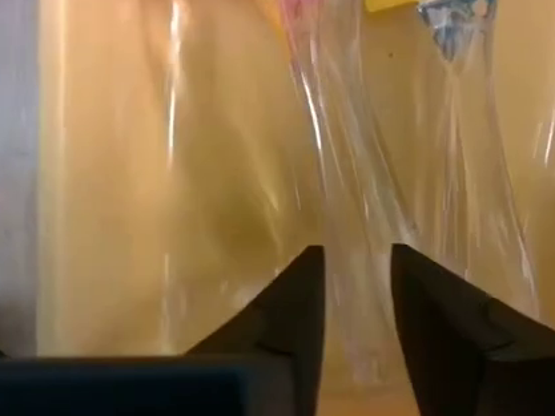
<question>Which of point column 36, row 407 and point column 228, row 194 is at the greater distance from the camera?</question>
<answer>point column 228, row 194</answer>
<question>the depth at point column 381, row 214 in millimetres? Number only.</question>
<answer>119</answer>
<question>Tell me how far into the scene point column 273, row 177 sits, measured from the camera. (Unit: millimetres) Number only.</question>
<answer>115</answer>
<question>camera to point column 198, row 68 distance pls
(Unit: millimetres) Number only.</question>
<answer>108</answer>
<question>camera to point column 156, row 210 distance pls
(Unit: millimetres) Number only.</question>
<answer>115</answer>
